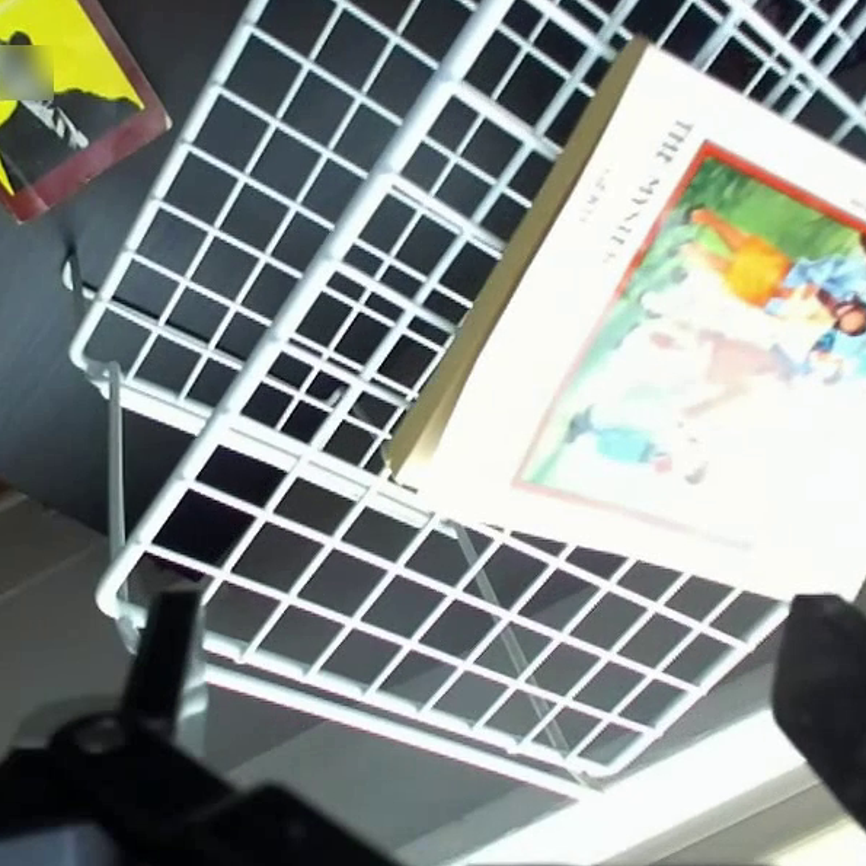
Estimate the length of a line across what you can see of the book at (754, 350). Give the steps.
Real size ≈ 13.4 cm
Opposite edges: (635, 557), (863, 164)
Apparent size = √((863 - 635)² + (557 - 164)²) = 454 px
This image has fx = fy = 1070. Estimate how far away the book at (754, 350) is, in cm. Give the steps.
Depth = focal length × real size / apparent size = 1070 × 13.4 / 454 = 31.6 cm
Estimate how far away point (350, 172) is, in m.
0.67
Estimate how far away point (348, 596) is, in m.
0.87
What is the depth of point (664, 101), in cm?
27.4
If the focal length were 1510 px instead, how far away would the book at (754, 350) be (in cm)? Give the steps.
Depth = focal length × real size / apparent size = 1510 × 13.4 / 454 = 44.6 cm
